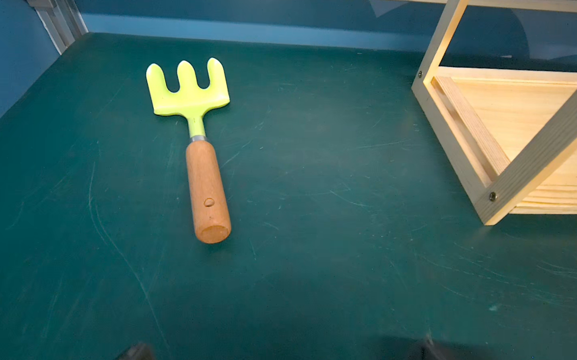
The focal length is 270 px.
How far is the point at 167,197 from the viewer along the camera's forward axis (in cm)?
20.1

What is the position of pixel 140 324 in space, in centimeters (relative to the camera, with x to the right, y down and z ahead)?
(-8.2, 7.5, 14.8)

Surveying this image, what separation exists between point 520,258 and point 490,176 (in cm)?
5.9

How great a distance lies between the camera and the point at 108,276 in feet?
0.54

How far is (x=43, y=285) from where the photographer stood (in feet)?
0.52

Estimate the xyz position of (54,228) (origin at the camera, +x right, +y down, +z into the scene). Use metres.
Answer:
(-0.158, 0.031, 0.181)

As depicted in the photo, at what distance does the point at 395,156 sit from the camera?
242mm

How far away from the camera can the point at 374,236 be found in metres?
0.19

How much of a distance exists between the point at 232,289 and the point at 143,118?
18.1cm

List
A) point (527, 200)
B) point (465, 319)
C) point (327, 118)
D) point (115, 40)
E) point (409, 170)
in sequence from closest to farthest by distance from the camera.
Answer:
point (465, 319) → point (527, 200) → point (409, 170) → point (327, 118) → point (115, 40)

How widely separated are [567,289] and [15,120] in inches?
17.86

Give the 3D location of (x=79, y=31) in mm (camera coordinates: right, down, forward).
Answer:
(-285, -190, 373)

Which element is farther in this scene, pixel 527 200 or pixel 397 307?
pixel 527 200

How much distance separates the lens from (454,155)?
0.24 m

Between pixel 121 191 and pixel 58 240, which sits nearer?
pixel 58 240

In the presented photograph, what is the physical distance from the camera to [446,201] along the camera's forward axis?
213mm

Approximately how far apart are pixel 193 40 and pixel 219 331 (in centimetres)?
33.9

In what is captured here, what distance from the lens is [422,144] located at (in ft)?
0.83

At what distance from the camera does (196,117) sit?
9.45 inches

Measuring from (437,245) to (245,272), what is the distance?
0.438 ft

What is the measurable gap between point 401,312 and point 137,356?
139 millimetres

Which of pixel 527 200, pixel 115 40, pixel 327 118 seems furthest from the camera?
pixel 115 40

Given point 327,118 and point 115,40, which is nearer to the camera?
point 327,118
